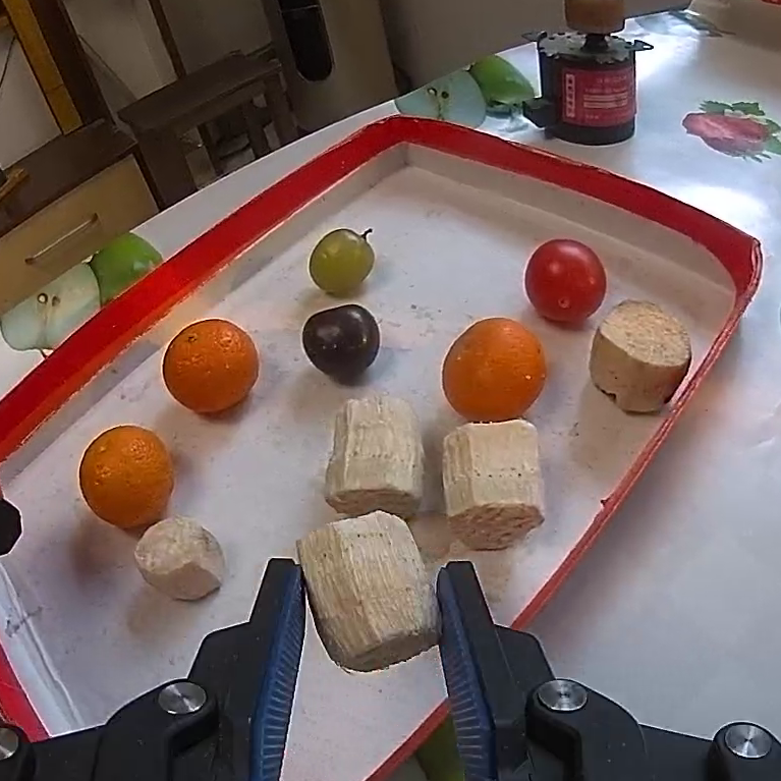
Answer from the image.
Measured across, the pale cob-like chunk seen at x=369, y=600 comes to 24 mm.
The pale cob-like chunk seen at x=369, y=600 lies at roughly 110 mm from the camera.
